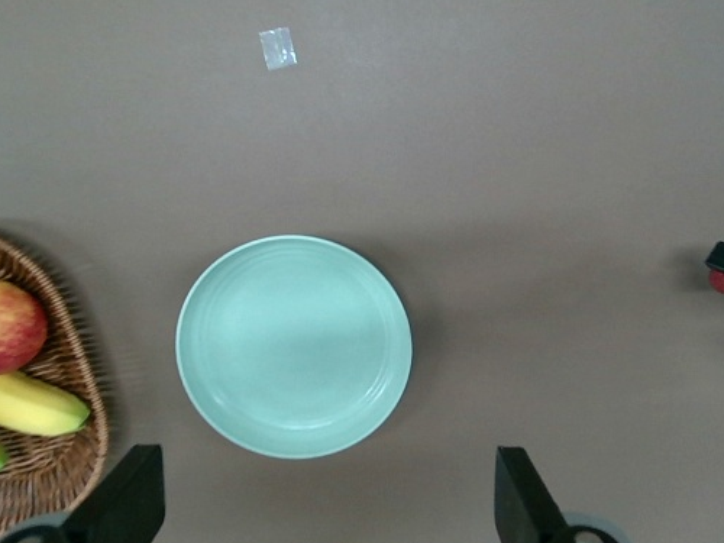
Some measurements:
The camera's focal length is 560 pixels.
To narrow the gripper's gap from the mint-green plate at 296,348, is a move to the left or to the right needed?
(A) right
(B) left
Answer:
B
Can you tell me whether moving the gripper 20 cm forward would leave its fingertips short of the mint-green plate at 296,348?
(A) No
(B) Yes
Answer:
B
